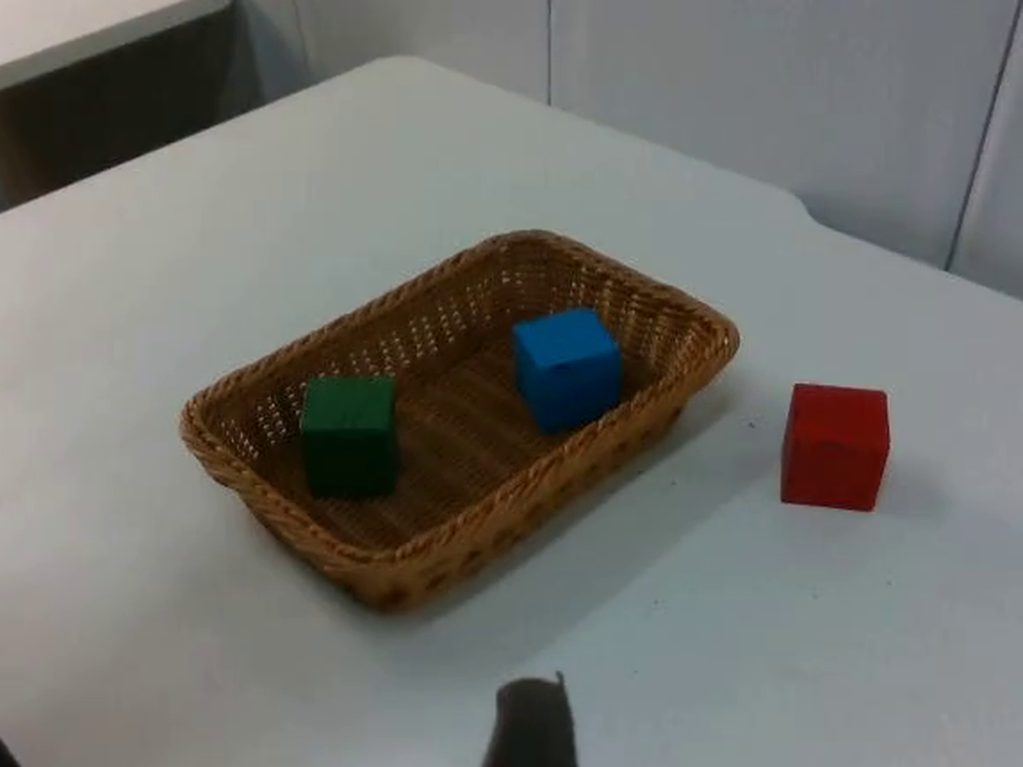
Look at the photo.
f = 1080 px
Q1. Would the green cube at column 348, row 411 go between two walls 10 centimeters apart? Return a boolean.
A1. true

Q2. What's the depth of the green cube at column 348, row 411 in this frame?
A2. 60 centimeters

